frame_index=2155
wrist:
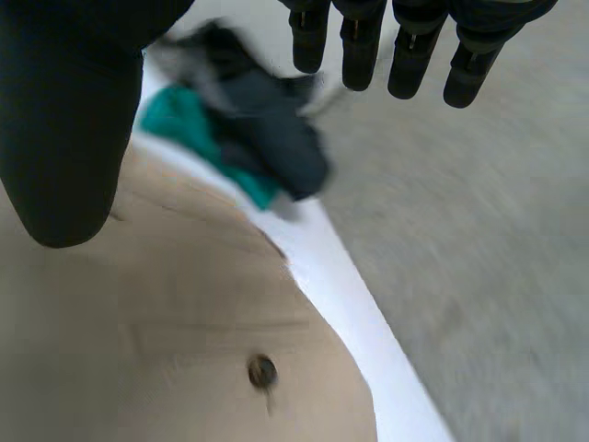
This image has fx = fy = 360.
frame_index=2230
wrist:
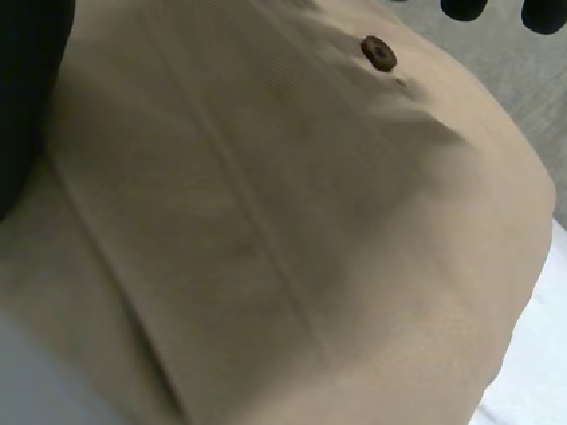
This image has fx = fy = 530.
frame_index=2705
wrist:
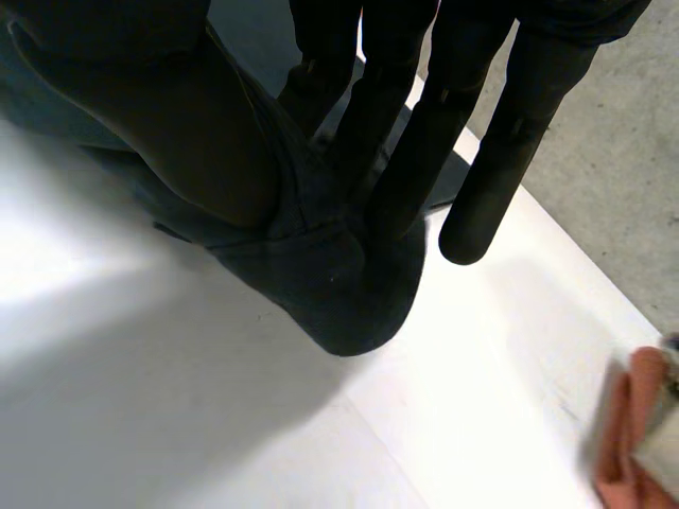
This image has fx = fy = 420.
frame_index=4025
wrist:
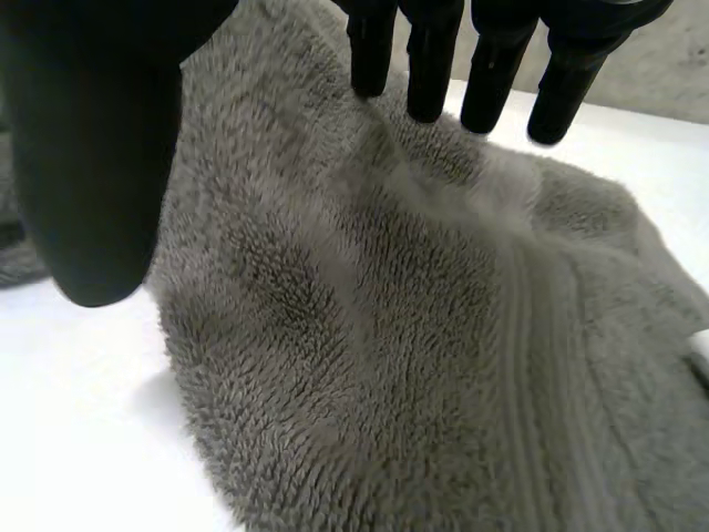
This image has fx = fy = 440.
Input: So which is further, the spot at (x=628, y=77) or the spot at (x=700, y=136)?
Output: The spot at (x=628, y=77)
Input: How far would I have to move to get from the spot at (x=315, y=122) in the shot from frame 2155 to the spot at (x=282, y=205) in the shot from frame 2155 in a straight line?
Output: Around 417 millimetres
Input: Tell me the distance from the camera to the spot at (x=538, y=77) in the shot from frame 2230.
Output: Around 651 millimetres
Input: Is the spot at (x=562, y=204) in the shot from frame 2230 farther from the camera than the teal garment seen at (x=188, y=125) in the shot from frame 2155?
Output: Yes
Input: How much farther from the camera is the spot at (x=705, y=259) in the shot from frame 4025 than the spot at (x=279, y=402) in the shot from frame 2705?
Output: 75 millimetres
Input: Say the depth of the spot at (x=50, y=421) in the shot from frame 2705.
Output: Around 119 millimetres
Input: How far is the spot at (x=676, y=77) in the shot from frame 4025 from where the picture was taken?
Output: Around 534 millimetres
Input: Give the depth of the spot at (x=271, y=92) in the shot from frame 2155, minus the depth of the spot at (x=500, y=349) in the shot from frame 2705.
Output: 196 millimetres
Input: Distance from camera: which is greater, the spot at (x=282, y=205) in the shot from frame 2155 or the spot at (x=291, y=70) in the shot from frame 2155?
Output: The spot at (x=291, y=70) in the shot from frame 2155
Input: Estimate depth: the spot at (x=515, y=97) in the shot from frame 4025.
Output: Around 576 millimetres
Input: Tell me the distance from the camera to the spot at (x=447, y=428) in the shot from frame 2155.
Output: Around 553 millimetres
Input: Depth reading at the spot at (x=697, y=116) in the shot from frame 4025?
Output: Around 536 millimetres
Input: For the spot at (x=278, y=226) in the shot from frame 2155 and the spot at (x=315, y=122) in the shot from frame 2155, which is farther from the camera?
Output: The spot at (x=315, y=122) in the shot from frame 2155
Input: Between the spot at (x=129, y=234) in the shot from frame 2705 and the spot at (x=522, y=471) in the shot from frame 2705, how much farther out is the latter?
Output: Around 49 millimetres
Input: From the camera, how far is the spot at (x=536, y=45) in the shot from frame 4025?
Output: Around 609 millimetres
